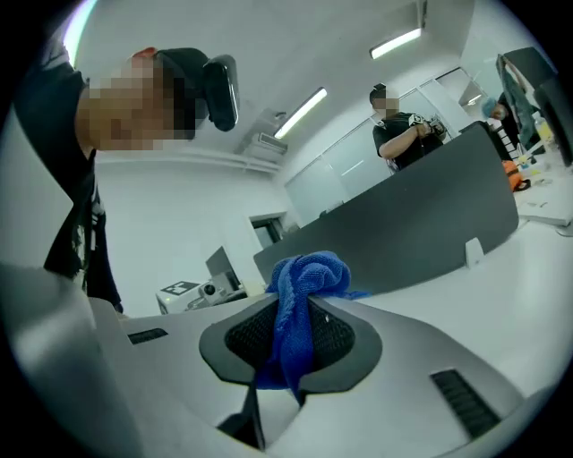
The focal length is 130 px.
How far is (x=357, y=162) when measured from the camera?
208.3 cm

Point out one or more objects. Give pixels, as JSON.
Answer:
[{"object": "dark wall", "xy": [422, 219]}, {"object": "person", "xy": [403, 132]}]

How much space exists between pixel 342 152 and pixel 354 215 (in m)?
2.433

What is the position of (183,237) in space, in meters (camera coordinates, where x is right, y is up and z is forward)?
(-1.378, -0.107, 1.427)

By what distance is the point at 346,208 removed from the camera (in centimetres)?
30.8

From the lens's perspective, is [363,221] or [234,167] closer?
[363,221]

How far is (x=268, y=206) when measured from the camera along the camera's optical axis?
282.1 centimetres

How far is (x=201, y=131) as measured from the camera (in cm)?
181.3

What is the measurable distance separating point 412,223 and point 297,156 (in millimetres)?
2924

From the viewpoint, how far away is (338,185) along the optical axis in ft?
7.809

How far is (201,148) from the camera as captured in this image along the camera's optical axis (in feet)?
6.968

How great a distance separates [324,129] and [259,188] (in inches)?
71.21

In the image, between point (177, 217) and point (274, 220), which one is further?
point (274, 220)

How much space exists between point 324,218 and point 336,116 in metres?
2.775

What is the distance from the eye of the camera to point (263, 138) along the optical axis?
2250 millimetres

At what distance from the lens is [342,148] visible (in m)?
2.166

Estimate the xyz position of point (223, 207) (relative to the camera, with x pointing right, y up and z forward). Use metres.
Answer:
(-1.131, 0.341, 2.045)

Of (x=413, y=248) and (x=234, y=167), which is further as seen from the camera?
(x=234, y=167)
